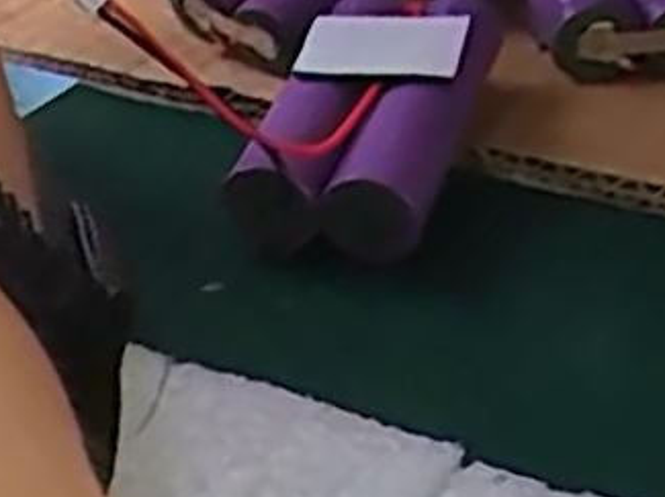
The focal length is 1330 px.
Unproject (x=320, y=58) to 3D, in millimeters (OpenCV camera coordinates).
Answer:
(-2, -36, 252)

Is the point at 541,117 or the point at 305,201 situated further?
the point at 541,117

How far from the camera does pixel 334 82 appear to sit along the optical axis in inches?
9.83

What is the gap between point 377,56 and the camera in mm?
249

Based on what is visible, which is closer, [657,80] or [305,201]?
[305,201]

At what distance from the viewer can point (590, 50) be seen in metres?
0.280

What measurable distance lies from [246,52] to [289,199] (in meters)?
0.073

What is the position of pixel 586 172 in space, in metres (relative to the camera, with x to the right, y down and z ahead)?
(0.047, -0.014, 0.253)

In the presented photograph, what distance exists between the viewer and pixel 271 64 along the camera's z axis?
0.288 meters

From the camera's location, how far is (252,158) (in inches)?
9.03

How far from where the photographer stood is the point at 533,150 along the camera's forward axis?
26.0cm

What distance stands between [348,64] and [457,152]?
2.8cm

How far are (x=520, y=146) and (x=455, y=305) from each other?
0.127 feet

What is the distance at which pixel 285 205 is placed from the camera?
23.2 cm

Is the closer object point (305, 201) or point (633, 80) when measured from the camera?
point (305, 201)

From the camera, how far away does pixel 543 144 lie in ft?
0.860

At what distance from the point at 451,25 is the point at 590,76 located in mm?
44

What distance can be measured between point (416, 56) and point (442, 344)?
0.174 ft

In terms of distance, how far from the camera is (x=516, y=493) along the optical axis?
170 mm

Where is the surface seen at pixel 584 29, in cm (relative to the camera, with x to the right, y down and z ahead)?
(5.0, -4.4, 27.4)
